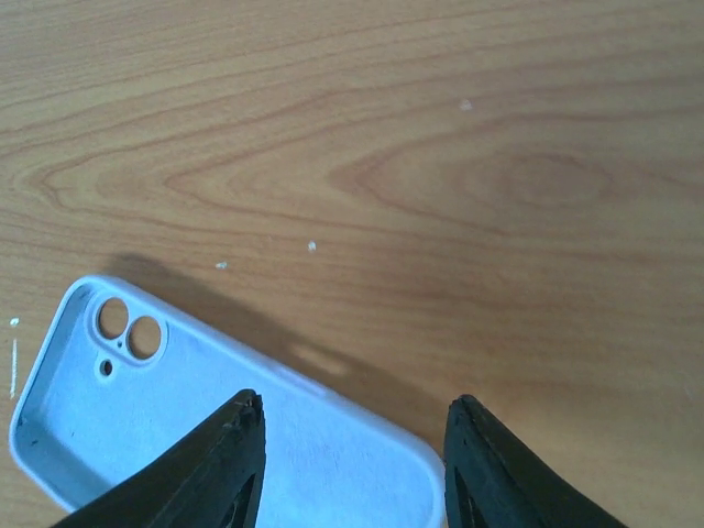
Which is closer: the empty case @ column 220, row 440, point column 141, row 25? empty case @ column 220, row 440
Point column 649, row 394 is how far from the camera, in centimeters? 11.3
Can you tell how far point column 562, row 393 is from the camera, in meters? 0.119
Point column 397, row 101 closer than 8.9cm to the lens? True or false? False
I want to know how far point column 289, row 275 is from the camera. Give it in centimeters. 14.8
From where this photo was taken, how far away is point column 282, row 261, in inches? 5.9
